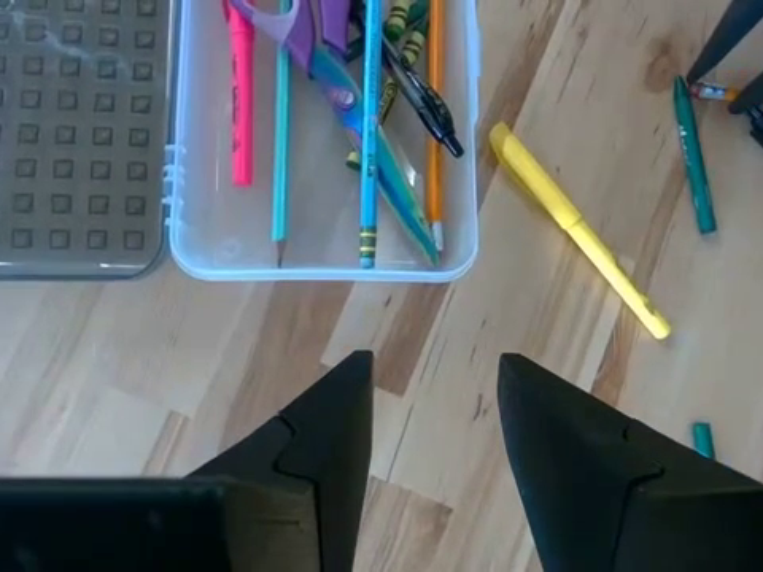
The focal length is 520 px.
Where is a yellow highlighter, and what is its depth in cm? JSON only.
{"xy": [515, 158], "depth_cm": 25.8}
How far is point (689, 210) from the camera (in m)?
0.276
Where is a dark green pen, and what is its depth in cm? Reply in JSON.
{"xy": [682, 96], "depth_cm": 27.9}
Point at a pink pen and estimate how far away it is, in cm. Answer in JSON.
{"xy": [240, 26], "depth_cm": 25.4}
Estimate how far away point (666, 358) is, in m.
0.266
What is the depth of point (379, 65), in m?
0.238
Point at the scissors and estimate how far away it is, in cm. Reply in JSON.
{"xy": [290, 26], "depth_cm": 24.1}
